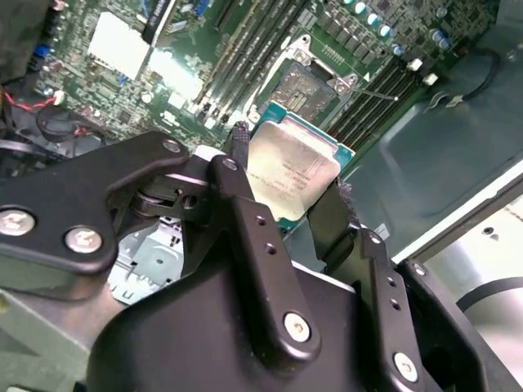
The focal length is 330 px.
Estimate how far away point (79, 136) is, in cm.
33.3
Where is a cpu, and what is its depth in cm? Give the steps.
Position in the image: (298, 160)
Endpoints: (251, 135), (322, 193)
Apparent size = √((322 - 251)² + (193 - 135)²) = 92 px
True size ≈ 4.3 cm
Distance from the camera = focal length · true size / apparent size = 330 · 4.3 / 92 = 15.4 cm
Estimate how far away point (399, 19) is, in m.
0.267
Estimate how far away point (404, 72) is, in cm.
28.7
